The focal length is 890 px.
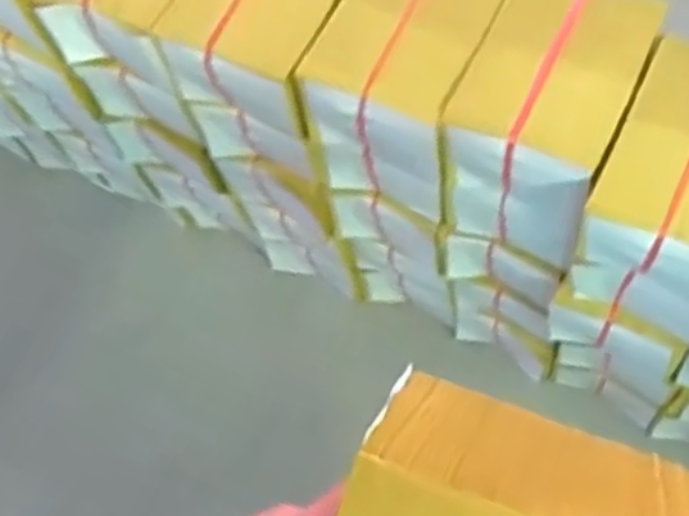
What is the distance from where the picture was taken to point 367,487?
34.5cm

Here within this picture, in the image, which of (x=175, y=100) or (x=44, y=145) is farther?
(x=44, y=145)

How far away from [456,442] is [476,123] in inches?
20.56

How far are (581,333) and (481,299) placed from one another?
19.3 centimetres

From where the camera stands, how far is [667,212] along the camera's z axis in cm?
77.1

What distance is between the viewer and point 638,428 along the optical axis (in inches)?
47.98

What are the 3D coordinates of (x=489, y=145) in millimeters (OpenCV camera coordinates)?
(141, -109, 851)

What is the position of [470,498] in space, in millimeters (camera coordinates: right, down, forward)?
(48, 91, 338)

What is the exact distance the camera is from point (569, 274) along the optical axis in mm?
961

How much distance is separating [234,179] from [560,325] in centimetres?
46.1

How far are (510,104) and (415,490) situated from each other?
22.58 inches

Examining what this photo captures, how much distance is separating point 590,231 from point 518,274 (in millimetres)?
251

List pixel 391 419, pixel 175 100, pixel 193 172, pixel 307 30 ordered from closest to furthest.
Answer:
pixel 391 419 → pixel 307 30 → pixel 175 100 → pixel 193 172

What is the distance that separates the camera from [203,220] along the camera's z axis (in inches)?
56.62

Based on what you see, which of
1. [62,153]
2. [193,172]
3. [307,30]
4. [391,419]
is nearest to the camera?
[391,419]

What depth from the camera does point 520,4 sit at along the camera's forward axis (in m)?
0.870

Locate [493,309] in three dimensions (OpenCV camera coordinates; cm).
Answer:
(20.1, 7.0, 118.8)

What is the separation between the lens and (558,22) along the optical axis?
33.71 inches

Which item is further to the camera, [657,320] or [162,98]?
[162,98]

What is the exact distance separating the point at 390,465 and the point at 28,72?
942 mm

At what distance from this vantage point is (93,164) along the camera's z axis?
4.664 feet

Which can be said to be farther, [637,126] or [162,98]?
[162,98]

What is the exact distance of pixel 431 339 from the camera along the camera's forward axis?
136.1 cm
